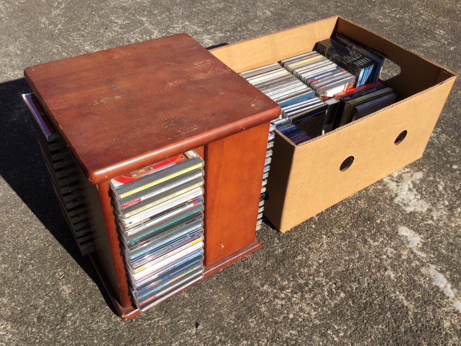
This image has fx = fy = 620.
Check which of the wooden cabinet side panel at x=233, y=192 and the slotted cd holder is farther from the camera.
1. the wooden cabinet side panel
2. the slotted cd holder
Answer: 1. the wooden cabinet side panel
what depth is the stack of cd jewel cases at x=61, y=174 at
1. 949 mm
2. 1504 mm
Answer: 1. 949 mm
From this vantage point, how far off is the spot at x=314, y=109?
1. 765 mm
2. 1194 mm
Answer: 2. 1194 mm
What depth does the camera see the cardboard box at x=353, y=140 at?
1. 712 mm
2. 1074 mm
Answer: 2. 1074 mm
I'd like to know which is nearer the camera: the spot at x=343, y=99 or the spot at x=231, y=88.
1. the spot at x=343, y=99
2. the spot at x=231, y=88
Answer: 2. the spot at x=231, y=88
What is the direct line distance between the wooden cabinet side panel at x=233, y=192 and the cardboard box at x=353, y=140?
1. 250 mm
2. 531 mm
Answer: 1. 250 mm
